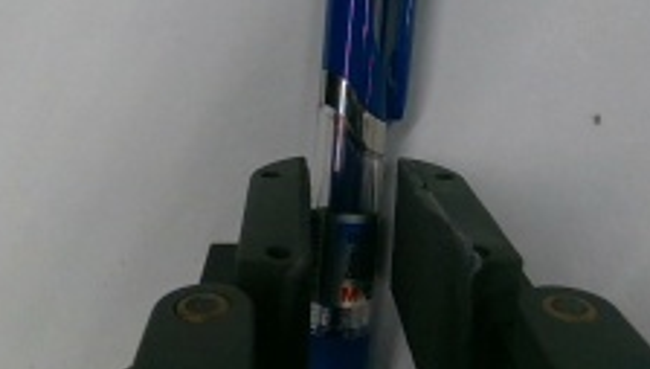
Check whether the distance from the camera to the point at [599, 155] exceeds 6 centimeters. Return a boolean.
true
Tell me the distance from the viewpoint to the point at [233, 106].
11.9 centimeters
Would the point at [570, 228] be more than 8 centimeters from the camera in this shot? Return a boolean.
true
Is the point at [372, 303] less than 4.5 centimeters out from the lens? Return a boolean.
false
